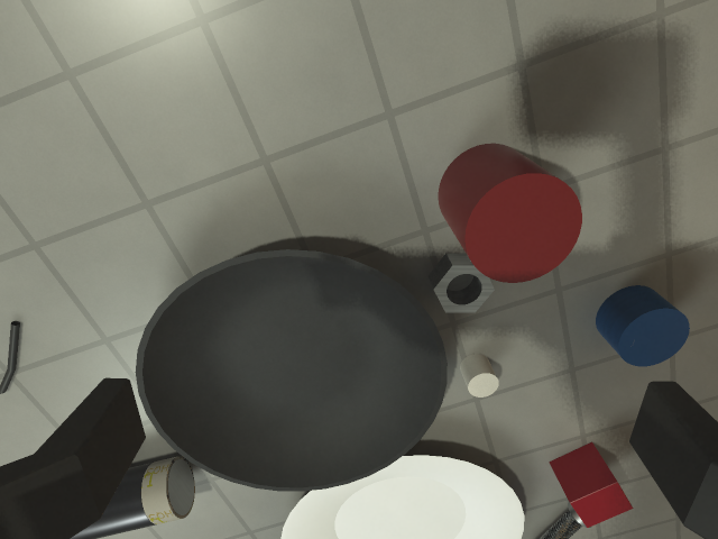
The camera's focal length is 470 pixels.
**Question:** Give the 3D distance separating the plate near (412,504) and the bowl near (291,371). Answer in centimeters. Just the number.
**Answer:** 13.5

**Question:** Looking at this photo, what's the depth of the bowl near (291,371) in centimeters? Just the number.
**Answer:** 25.1

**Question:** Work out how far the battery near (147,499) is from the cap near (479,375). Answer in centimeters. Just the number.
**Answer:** 18.9

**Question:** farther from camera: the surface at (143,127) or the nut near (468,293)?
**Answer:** nut near (468,293)

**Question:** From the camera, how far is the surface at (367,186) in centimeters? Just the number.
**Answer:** 21.1

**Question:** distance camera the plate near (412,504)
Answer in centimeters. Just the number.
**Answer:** 30.8

